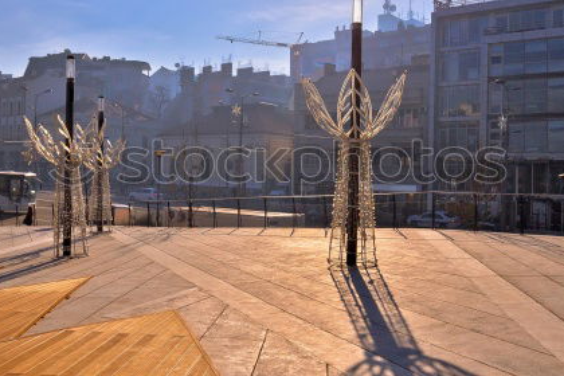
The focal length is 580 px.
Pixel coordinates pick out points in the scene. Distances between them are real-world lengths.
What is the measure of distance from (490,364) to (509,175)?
4036 centimetres

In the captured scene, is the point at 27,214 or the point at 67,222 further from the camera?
the point at 27,214

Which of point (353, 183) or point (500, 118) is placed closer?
point (353, 183)

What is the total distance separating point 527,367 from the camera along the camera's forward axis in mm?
5385

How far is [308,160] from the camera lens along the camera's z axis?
5549cm

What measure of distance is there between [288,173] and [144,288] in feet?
160

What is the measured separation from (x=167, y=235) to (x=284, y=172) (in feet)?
133

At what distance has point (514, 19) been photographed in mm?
44277

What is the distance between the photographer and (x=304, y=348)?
237 inches

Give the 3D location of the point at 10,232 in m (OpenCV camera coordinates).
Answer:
(-8.70, 1.42, 18.49)

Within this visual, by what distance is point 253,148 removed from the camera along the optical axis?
5778cm

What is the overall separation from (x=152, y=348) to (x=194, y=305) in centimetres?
194

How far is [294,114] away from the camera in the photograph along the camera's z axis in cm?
6787

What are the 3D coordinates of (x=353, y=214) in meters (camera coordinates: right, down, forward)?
(1.38, 0.50, 11.33)

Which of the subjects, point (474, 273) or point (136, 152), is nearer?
point (474, 273)

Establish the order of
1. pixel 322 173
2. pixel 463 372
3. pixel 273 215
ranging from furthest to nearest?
pixel 322 173 → pixel 273 215 → pixel 463 372

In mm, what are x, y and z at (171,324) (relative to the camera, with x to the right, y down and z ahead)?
(-1323, 1610, 6926)

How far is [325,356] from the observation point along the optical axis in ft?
19.0

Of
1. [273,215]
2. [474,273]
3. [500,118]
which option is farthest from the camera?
[500,118]

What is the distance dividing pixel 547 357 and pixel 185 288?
17.5 ft

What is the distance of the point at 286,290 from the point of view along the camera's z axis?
886cm

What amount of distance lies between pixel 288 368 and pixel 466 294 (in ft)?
13.5

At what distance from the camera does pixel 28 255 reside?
13.3 metres
